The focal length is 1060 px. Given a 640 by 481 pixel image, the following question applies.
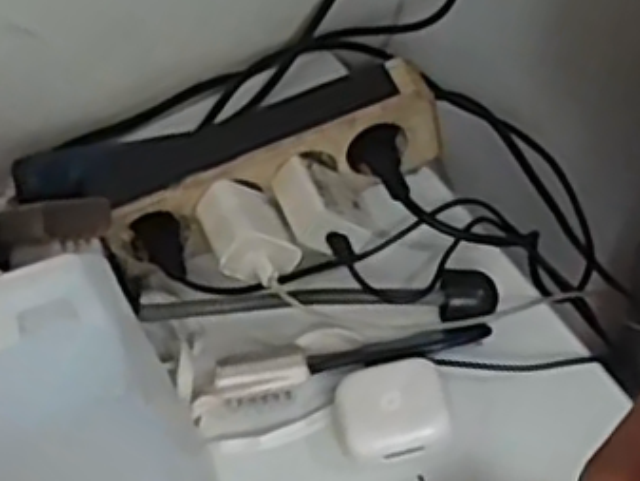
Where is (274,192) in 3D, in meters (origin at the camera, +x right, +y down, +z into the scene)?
(-0.024, -0.027, 0.609)

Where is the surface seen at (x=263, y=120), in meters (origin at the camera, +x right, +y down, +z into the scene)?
(-0.032, -0.071, 0.640)

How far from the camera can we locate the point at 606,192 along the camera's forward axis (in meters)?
1.228

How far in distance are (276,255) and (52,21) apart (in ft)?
0.630

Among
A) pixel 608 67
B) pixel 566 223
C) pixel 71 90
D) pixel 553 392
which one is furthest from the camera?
pixel 608 67

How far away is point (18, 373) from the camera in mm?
392

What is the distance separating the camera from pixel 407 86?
610 mm

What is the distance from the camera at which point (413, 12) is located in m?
0.763

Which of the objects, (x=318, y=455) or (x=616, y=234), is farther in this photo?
(x=616, y=234)

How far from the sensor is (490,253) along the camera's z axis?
0.597 m

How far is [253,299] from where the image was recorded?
55.7cm

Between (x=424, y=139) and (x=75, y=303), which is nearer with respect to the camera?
(x=75, y=303)

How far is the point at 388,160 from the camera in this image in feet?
2.018

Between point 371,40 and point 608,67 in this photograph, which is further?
point 608,67

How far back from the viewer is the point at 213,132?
667 mm

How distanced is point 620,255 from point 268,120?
73.1 cm

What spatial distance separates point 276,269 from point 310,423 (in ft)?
0.280

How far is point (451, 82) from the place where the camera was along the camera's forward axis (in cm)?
119.3

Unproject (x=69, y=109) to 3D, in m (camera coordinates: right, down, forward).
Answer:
(-0.150, -0.080, 0.678)

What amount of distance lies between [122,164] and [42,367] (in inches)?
10.21

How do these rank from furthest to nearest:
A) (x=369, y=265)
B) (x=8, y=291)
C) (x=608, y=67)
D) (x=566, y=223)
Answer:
(x=608, y=67) > (x=566, y=223) > (x=369, y=265) > (x=8, y=291)

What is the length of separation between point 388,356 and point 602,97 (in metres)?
0.734

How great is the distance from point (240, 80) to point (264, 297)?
7.82 inches
